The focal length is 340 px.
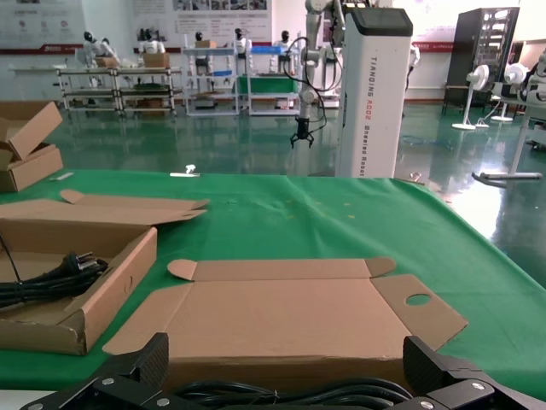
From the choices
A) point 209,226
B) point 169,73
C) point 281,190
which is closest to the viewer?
point 209,226

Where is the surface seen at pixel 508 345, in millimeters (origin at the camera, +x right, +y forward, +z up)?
(251, 353, -149)

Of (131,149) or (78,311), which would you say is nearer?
(78,311)

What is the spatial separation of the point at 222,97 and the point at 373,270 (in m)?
4.308

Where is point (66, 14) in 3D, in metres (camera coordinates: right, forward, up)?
(-2.597, 4.134, 2.401)

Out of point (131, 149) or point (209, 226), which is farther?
point (131, 149)

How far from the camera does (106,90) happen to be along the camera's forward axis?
413.3cm

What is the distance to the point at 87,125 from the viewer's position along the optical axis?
3.771 m

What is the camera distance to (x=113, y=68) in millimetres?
4033

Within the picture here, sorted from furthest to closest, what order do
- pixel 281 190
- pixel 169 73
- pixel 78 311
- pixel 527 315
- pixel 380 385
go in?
pixel 169 73 > pixel 281 190 > pixel 527 315 > pixel 78 311 > pixel 380 385

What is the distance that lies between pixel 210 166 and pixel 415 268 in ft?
7.609

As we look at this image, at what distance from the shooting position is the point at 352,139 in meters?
1.579

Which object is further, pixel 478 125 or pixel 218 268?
pixel 478 125

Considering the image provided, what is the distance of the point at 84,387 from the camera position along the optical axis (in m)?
0.097

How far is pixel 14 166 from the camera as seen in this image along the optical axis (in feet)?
2.242

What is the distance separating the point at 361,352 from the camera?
0.963ft

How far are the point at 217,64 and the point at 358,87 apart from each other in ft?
10.769

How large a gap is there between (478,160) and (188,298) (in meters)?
3.256

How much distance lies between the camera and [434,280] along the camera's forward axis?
0.456 metres

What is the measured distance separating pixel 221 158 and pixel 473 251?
2469 mm

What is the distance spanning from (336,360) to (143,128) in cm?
382.7

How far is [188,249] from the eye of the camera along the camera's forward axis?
1.689 ft

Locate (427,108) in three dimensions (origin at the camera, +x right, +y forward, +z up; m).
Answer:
(2.162, 4.684, 1.370)
